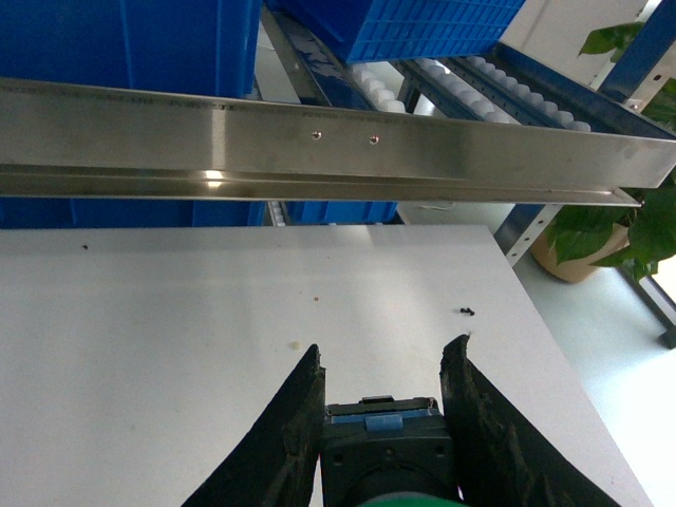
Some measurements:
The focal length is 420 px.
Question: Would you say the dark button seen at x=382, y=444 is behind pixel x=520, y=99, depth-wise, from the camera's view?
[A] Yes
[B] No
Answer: [B] No

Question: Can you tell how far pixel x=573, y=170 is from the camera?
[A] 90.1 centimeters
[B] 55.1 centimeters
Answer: [B] 55.1 centimeters

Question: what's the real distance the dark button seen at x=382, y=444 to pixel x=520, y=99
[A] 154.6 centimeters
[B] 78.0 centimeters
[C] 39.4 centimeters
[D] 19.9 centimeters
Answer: [B] 78.0 centimeters

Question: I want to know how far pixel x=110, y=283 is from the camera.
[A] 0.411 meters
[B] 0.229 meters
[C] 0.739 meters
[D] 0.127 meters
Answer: [A] 0.411 meters

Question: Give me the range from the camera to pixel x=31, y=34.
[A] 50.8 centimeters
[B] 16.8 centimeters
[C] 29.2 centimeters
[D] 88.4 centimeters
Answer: [C] 29.2 centimeters

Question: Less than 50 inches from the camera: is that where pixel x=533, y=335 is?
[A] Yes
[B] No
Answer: [A] Yes

